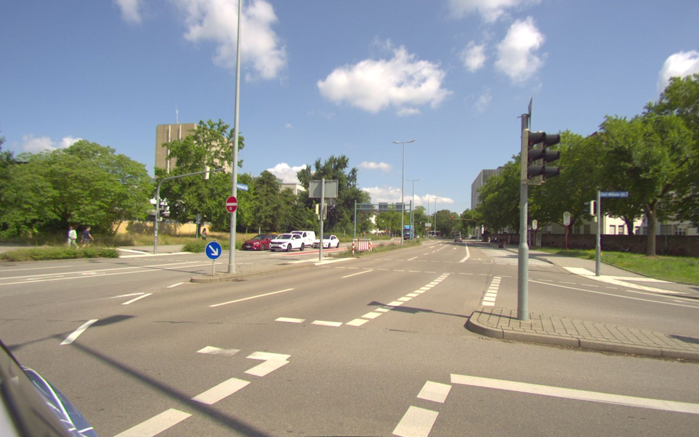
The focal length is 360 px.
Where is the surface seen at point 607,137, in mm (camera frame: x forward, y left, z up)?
(43718, -31692, 9291)

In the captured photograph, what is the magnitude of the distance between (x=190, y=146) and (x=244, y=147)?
7.55 m

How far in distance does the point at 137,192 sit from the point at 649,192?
3741 cm

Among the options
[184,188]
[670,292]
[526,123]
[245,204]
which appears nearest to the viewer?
[526,123]

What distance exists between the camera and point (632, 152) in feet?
80.7

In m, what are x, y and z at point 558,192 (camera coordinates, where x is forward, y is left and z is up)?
(49.05, -28.91, 3.31)

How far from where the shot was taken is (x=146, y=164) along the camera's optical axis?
2930cm

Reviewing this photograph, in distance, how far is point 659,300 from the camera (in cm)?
1003

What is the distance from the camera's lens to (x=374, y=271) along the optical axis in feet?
49.0

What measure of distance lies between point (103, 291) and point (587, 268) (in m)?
19.5

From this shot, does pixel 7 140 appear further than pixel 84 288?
Yes

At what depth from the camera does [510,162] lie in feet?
243

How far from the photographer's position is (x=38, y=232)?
3380cm

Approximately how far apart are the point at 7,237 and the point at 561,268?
137 ft

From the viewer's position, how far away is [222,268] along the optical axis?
51.1 ft

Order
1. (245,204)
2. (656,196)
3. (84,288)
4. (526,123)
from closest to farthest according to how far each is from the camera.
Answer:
(526,123) < (84,288) < (656,196) < (245,204)

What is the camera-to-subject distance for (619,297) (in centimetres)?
1001

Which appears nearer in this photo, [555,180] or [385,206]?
[555,180]

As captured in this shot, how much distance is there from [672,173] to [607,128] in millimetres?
23189

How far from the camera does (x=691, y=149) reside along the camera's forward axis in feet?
83.5

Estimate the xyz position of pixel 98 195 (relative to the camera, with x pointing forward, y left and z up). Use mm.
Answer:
(25836, 17463, 1481)

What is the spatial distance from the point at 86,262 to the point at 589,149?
181 feet

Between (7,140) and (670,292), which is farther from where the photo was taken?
(7,140)
